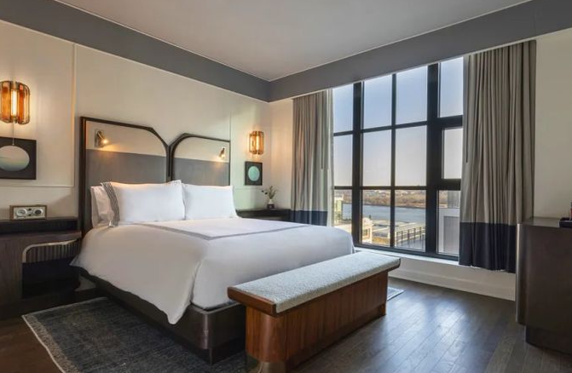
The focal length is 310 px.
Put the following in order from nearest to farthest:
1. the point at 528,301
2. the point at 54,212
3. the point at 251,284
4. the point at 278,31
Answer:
1. the point at 251,284
2. the point at 528,301
3. the point at 54,212
4. the point at 278,31

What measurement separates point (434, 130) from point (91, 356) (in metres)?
4.07

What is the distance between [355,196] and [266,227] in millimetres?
2101

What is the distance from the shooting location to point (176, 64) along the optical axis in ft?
13.5

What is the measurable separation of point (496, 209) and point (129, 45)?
4.43 metres

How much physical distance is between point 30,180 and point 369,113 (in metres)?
4.11

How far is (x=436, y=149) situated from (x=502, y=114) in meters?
0.80

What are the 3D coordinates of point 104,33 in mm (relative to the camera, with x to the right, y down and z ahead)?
(-2005, -1689, 3437)

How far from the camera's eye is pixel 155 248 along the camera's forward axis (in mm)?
2230

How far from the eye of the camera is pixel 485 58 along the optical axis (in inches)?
132

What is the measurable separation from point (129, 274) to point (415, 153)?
3533mm

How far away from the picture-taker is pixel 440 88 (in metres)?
3.90

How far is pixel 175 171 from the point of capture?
13.2 feet

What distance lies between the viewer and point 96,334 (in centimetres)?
229

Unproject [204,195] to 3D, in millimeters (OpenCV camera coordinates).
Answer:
(-984, 108, 3735)

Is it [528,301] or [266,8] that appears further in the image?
[266,8]

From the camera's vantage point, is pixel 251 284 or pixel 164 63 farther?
pixel 164 63

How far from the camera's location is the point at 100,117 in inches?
134

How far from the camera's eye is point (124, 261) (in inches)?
95.7

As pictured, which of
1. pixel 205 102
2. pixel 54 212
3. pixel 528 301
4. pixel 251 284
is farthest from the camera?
pixel 205 102

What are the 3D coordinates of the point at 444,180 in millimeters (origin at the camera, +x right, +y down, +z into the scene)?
(1924, -67, 3814)

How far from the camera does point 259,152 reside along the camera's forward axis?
5118 millimetres
